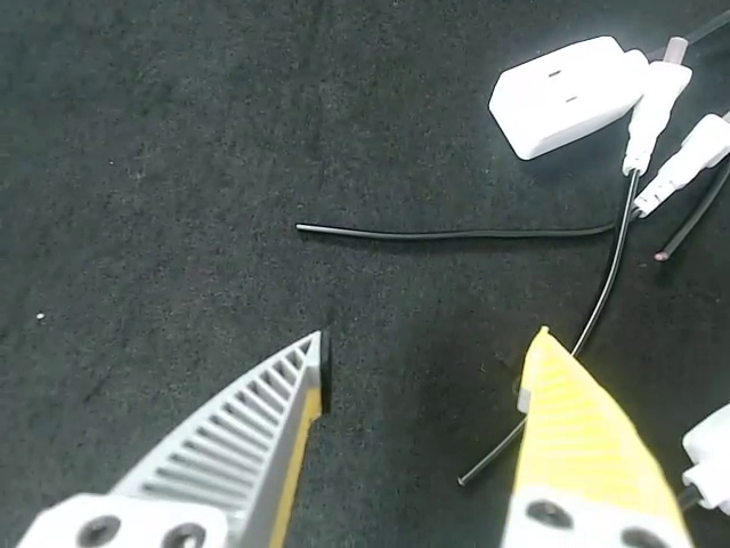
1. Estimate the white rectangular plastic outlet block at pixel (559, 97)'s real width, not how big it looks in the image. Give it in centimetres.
3.3 centimetres
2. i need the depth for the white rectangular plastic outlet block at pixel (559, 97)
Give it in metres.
0.188 metres
